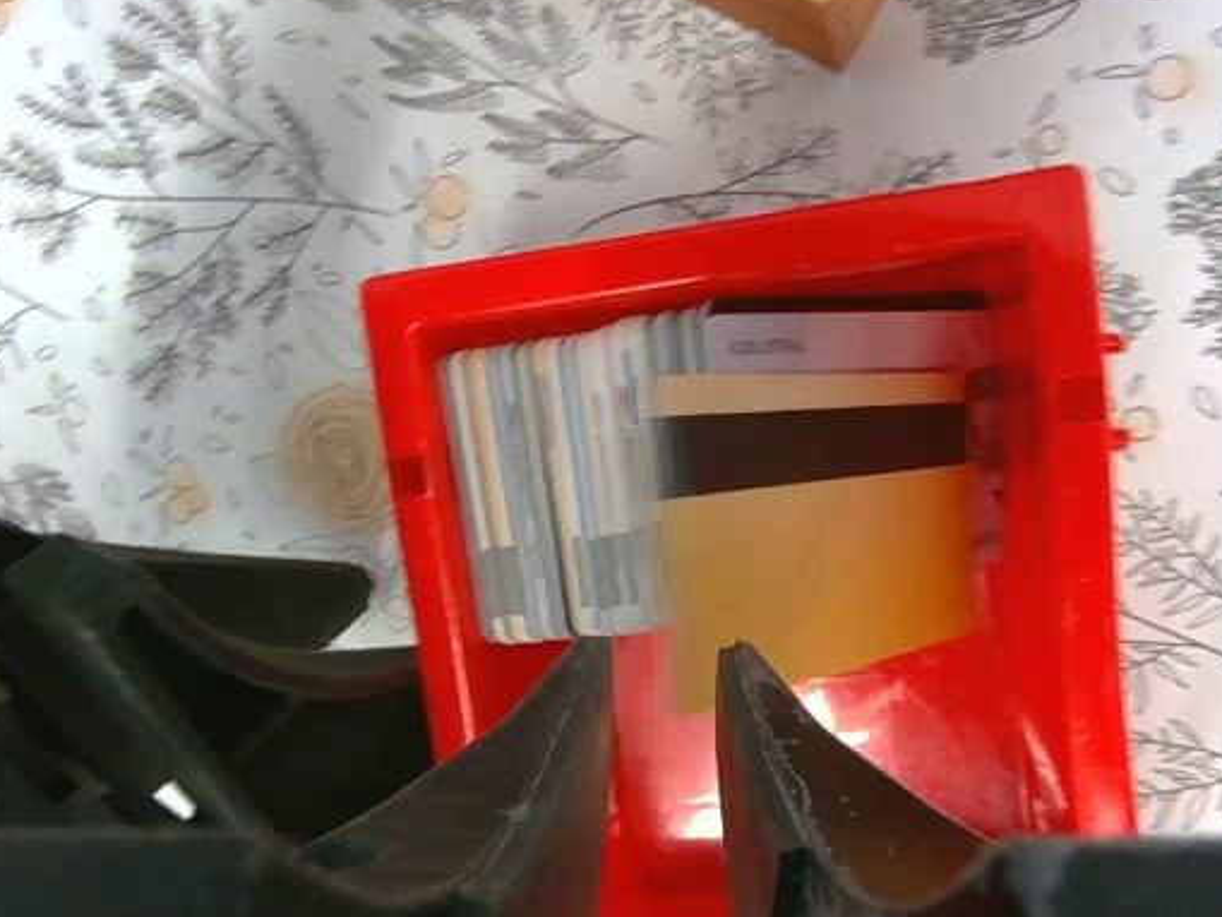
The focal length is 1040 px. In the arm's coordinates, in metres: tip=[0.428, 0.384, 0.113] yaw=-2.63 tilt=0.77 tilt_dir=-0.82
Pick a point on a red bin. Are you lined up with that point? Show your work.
Red bin: pixel (985, 714)
Spot straight below the gripper: (696, 623)
Gap right in the picture ≈ 0.053 m
Gap up in the picture ≈ -0.037 m
Picture right, in the arm's axes = (cos(yaw), sin(yaw)) = (cos(-2.63), sin(-2.63)) = (-0.872, -0.490)
Picture up, in the arm's axes = (-sin(yaw), cos(yaw)) = (0.490, -0.872)
Move = gap right · picture right + gap up · picture up = 0.053 · (-0.872, -0.490) + (-0.037) · (0.490, -0.872) = (-0.064, 0.006) m
Target = tip + move = (0.428, 0.384) + (-0.064, 0.006) = (0.364, 0.390) m
Length of the move = √((-0.064)² + 0.006²) = 0.064 m
Lined up (within 0.02 m)? 0.064 ≥ 0.02, so no
